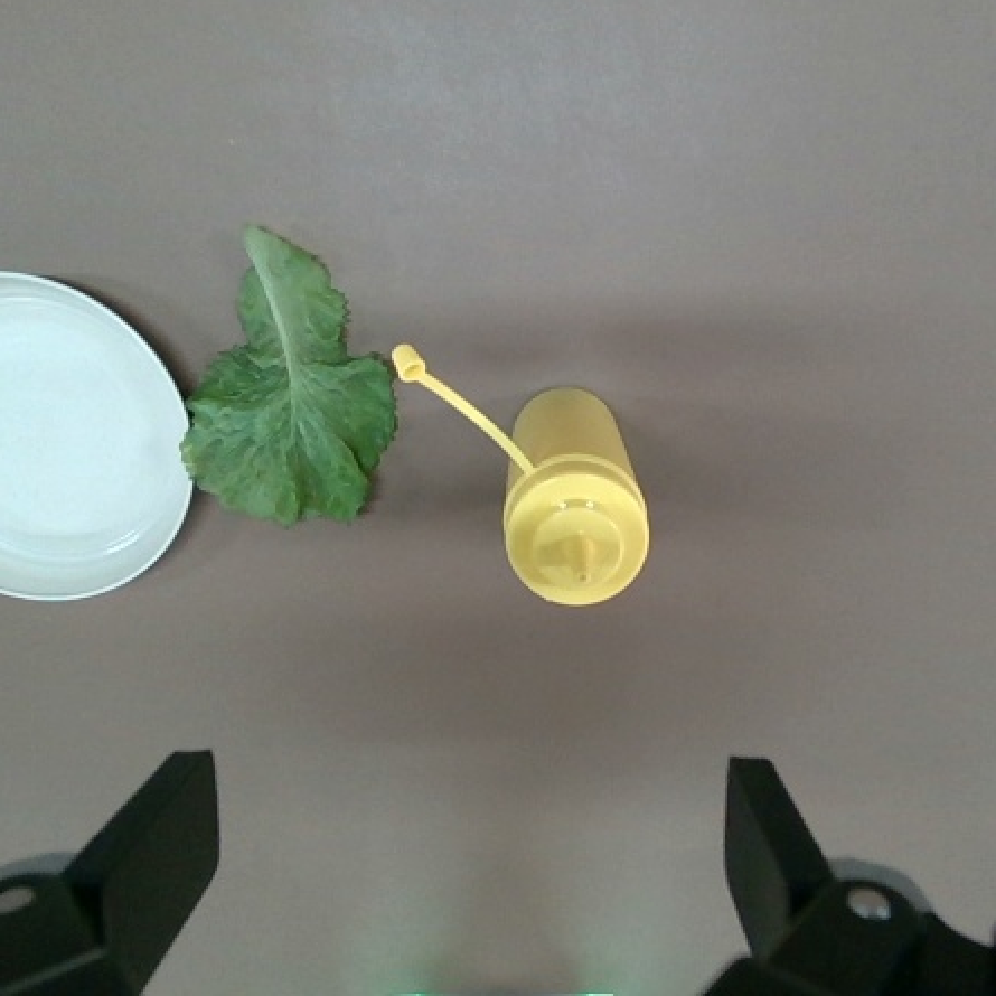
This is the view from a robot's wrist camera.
Would moving the yellow squeeze bottle near (x=574, y=509) leftward in the camera view bring it horizontally closer to the leaf?
A. yes
B. no
A. yes
Approaching the yellow squeeze bottle near (x=574, y=509) to sweep it apart from the leaf: come at it from the right or left, in camera terms?
A. left
B. right
A. left
